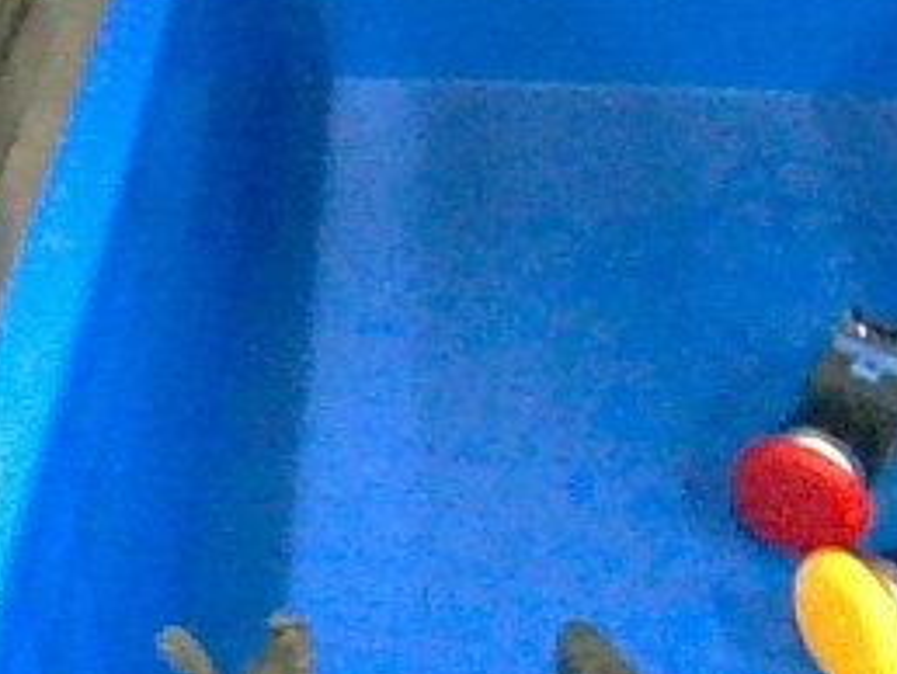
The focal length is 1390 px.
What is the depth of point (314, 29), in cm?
57.2
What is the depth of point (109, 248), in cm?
25.3
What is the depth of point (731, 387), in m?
0.454
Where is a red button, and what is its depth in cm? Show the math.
Position in the image: (801, 495)
Edge pixels: (736, 474), (868, 518)
Span in the image = sqrt((868 - 736)^2 + (518 - 474)^2) = 139 px
True span: about 3.7 cm
Distance = focal length * true span / span in the image = 1390 * 3.7 / 139 = 37.0 cm
